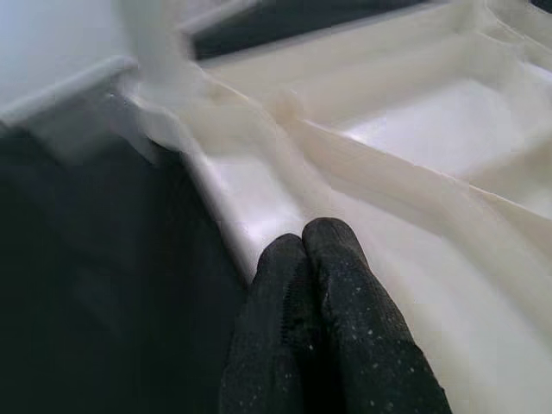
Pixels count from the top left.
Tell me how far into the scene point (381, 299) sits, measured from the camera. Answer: 0.061m.
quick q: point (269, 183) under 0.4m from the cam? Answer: Yes.
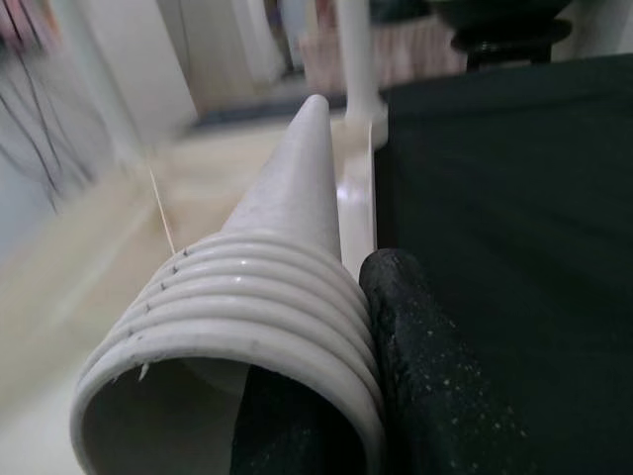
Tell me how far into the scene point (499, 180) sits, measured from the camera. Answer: 0.344m.
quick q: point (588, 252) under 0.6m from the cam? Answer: Yes.
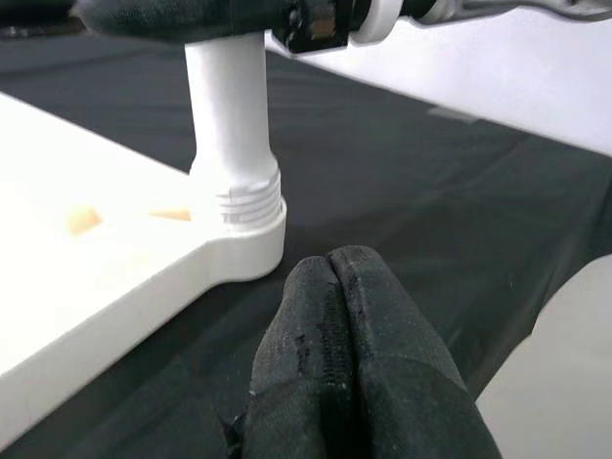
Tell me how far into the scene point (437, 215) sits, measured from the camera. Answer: 0.308m.
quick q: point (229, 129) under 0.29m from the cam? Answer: Yes.
